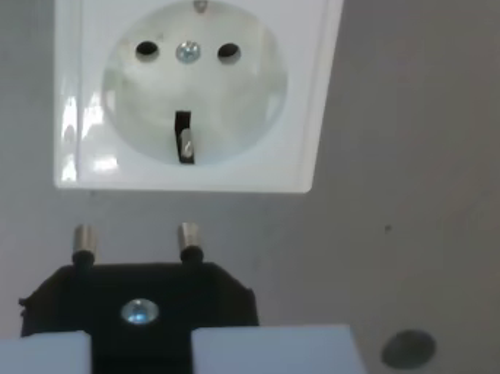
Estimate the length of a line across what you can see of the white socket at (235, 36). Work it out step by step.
Actual size ≈ 6.0 cm
Endpoints: (56, 32), (334, 39)
Size in the image = √((334 − 56)² + (39 − 32)²) = 278 px
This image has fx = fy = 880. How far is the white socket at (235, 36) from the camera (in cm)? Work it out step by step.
Distance = focal length × actual size ÷ size in the image = 880 × 6.0 ÷ 278 = 19.0 cm
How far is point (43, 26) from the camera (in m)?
0.239
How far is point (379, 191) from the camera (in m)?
0.268
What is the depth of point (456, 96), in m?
0.254
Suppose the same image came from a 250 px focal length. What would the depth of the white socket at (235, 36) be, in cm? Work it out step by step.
Distance = focal length × actual size ÷ size in the image = 250 × 6.0 ÷ 278 = 5.4 cm
